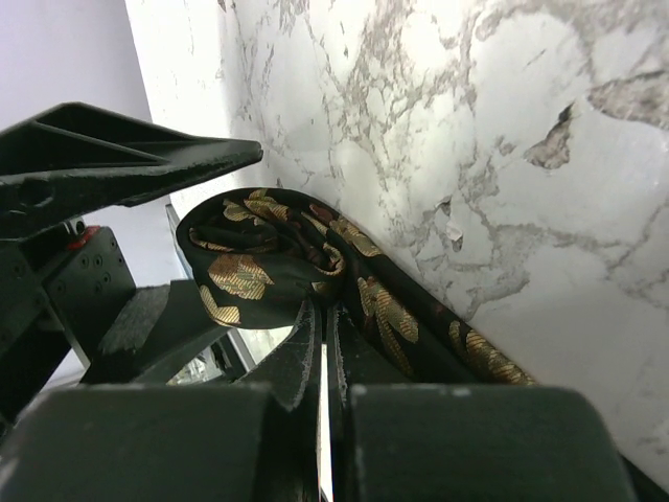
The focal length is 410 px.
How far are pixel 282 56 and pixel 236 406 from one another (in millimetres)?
137

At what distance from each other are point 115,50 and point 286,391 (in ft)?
1.666

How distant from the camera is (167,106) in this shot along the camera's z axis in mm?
357

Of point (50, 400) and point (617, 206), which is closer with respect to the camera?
point (50, 400)

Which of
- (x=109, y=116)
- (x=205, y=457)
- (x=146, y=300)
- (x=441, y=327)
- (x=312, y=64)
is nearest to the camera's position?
(x=205, y=457)

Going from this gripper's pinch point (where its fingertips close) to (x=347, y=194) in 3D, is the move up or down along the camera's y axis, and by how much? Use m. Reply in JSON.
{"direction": "up", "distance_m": 0.039}

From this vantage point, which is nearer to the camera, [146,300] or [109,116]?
[109,116]

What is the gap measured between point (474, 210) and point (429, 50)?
0.114 ft

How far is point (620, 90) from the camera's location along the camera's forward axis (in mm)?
57

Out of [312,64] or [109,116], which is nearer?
[312,64]

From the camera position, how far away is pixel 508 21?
0.224 feet

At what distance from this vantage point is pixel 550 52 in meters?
0.064

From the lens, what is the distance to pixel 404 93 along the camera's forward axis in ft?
0.313

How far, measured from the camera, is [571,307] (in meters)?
0.074

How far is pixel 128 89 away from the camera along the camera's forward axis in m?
0.477

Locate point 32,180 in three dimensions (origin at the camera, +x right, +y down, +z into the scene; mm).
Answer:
(-87, -21, 117)

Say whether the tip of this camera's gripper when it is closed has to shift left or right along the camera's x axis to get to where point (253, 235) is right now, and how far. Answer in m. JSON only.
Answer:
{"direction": "left", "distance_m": 0.027}

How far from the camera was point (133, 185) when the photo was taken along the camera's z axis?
0.448 feet

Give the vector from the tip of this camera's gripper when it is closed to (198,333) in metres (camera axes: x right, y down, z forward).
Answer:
(-0.057, 0.015, 0.030)

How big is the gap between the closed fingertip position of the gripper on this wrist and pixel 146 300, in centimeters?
10.5

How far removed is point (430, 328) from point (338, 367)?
0.108 feet

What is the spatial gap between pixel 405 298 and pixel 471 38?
66mm

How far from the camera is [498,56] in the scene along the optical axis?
72 mm

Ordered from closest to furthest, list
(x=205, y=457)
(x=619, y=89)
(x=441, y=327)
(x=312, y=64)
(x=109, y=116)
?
(x=205, y=457) < (x=619, y=89) < (x=441, y=327) < (x=312, y=64) < (x=109, y=116)

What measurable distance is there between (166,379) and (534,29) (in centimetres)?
17.7

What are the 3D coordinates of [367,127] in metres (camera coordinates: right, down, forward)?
(0.010, -0.034, 0.112)

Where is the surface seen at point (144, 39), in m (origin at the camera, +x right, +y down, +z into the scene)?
(-0.167, -0.189, 0.360)
